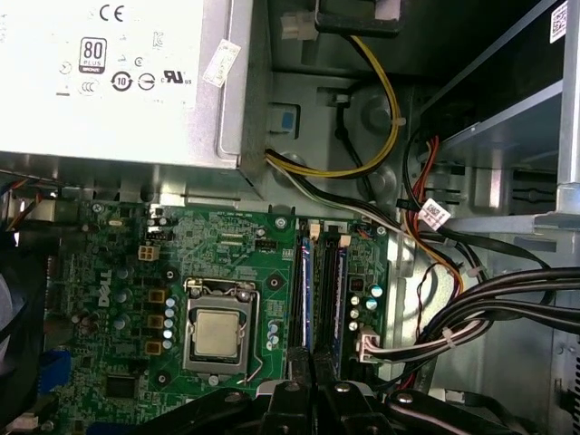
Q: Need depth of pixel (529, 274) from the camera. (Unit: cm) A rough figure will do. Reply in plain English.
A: Pixel (529, 274) sits 18 cm from the camera.
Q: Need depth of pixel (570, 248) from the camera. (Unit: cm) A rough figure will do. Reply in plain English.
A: Pixel (570, 248) sits 22 cm from the camera.
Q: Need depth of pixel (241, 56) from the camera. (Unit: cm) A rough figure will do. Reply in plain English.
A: Pixel (241, 56) sits 12 cm from the camera.
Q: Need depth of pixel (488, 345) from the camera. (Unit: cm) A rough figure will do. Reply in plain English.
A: Pixel (488, 345) sits 28 cm from the camera.
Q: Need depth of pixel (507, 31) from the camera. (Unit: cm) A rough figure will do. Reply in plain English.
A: Pixel (507, 31) sits 16 cm from the camera.
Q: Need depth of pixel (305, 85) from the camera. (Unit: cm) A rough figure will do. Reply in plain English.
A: Pixel (305, 85) sits 27 cm from the camera.
